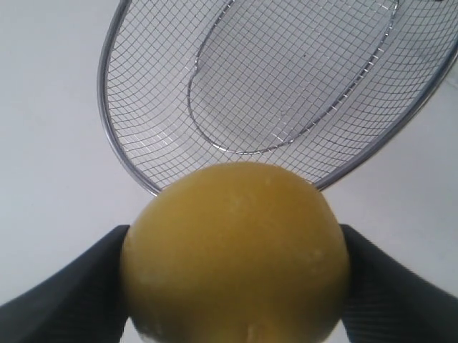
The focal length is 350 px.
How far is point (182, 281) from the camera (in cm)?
8.0
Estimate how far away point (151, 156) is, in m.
0.315
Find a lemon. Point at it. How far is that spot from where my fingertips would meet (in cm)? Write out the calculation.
Where the fingertips would meet: at (233, 249), depth ≈ 12.0 cm
Lemon: at (234, 257), depth ≈ 8.1 cm
Forward = object depth - fingertip depth = 8.1 - 12.0 = -3.9 cm
Right of the fingertips ≈ 0.0 cm
Down from the fingertips ≈ -0.8 cm
Straight-line distance = sqrt(forward^2 + right^2 + down^2) = sqrt((-3.9)^2 + 0.0^2 + (-0.8)^2) = 4.0 cm
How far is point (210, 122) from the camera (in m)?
0.305
